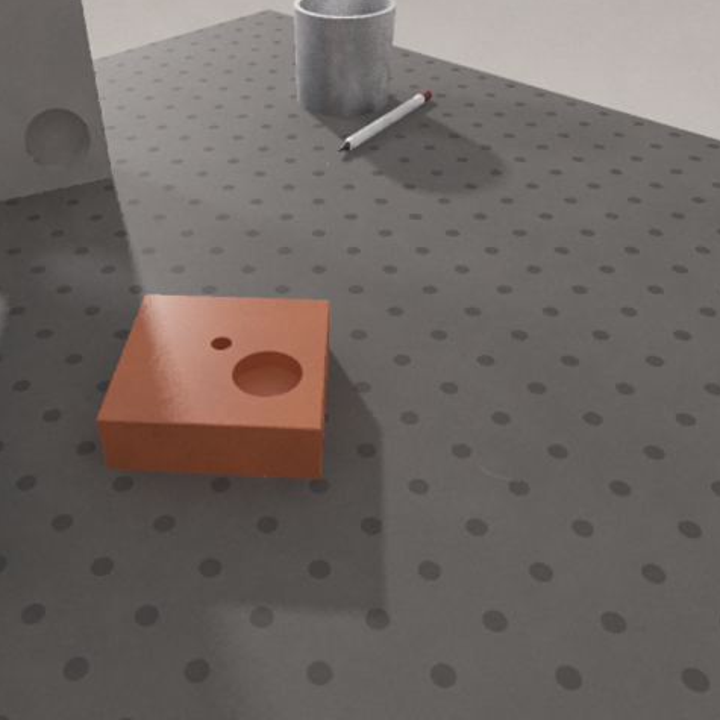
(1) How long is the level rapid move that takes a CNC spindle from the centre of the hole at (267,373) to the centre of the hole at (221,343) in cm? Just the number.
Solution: 2.7
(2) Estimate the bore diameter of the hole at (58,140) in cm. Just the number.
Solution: 3.8
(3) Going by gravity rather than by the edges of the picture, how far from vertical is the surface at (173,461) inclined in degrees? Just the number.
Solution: 0
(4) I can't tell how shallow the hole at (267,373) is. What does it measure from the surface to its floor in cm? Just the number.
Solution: 0.8
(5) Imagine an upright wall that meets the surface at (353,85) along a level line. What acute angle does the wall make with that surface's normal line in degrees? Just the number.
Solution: 88
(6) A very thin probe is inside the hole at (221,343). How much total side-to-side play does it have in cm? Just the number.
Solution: 0.9
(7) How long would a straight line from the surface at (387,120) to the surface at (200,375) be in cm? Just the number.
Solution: 31.0
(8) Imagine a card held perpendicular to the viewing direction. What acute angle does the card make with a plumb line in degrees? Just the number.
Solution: 39
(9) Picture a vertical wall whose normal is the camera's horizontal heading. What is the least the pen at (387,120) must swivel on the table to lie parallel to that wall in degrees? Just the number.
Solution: 57
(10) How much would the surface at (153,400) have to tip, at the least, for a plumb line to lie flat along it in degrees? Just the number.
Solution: 90
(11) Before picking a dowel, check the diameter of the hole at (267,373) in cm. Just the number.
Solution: 2.8
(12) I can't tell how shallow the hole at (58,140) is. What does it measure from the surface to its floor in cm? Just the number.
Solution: 1.0
